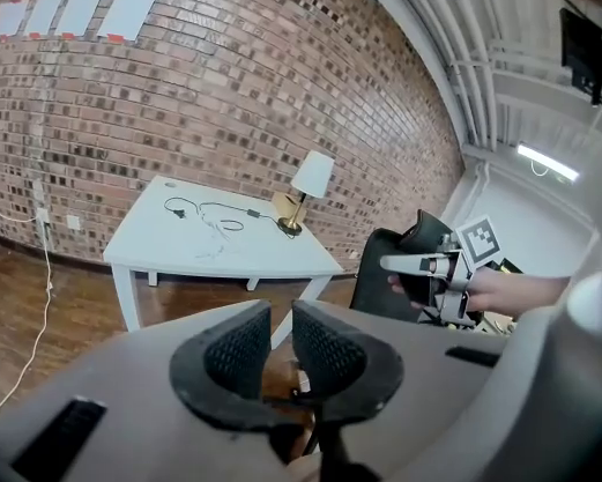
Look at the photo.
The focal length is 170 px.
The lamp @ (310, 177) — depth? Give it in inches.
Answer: 27.1
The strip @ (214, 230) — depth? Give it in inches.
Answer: 20.3
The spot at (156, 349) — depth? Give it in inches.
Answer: 2.0
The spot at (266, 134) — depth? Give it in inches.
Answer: 31.5
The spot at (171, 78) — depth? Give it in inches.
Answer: 16.9
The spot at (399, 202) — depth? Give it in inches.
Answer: 71.5
